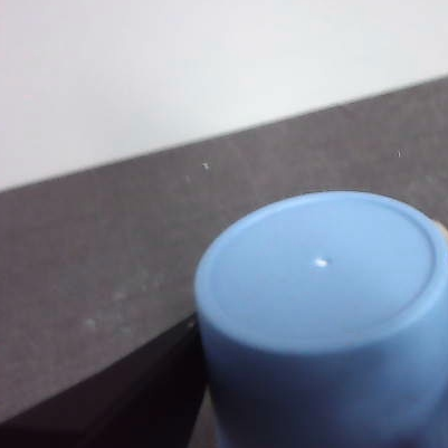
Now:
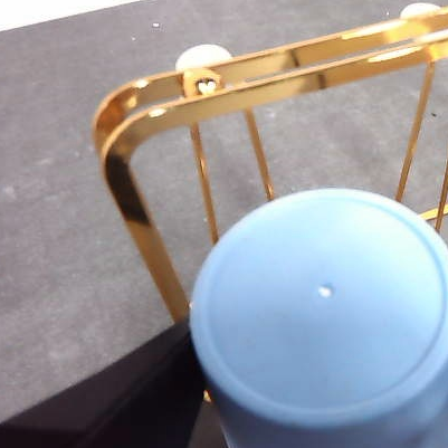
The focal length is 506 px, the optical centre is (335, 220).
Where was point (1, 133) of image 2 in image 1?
[81, 268]
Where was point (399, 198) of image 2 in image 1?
hidden
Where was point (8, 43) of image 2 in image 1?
[82, 182]
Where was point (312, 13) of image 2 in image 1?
[336, 154]
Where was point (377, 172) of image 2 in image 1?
hidden
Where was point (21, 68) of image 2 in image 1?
[95, 207]
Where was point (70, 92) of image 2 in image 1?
[137, 230]
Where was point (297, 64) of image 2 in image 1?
moved
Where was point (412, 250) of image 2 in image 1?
moved
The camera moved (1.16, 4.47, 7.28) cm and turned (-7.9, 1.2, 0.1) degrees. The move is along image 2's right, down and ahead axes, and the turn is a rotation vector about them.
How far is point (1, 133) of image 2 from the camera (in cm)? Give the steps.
In image 1: (81, 268)
Lens distortion: small
With the camera's turn undone = (81, 268) rotated by (7.9, -1.2, -0.1) degrees = (69, 199)
Disparity in x = 69 - 1 = 68 px
Pixels from centre = 69 - 335 = -266 px
Depth = (focal length * move right - pixels from centre * move ahead) / disparity = (506 * 1.16 - (-266) * 7.28) / 68 = (586.96 - (-1936.48)) / 68 = 2523.44 / 68 = 37.1 cm
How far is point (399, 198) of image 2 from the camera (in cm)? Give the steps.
In image 1: hidden, so can't triangulate
Depth by eye ≈ 32.4 cm
